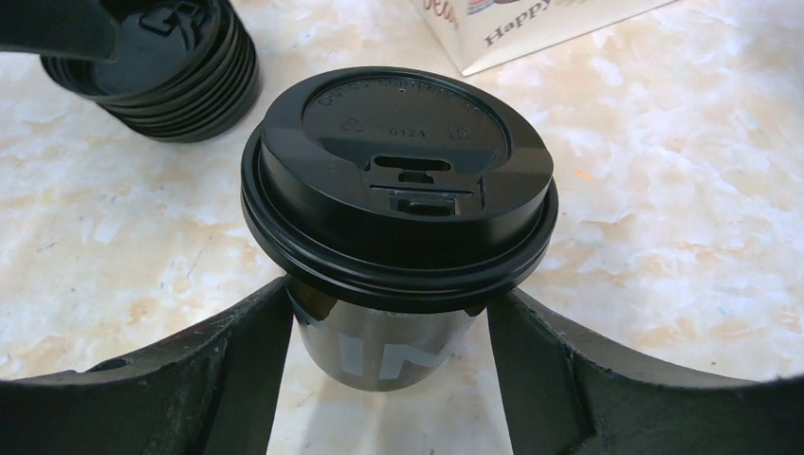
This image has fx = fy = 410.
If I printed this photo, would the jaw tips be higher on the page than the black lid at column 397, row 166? No.
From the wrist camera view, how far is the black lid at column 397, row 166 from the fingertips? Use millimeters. About 57mm straight-line.
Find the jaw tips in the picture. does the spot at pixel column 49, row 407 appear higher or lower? In the picture, the spot at pixel column 49, row 407 appears lower than the jaw tips.
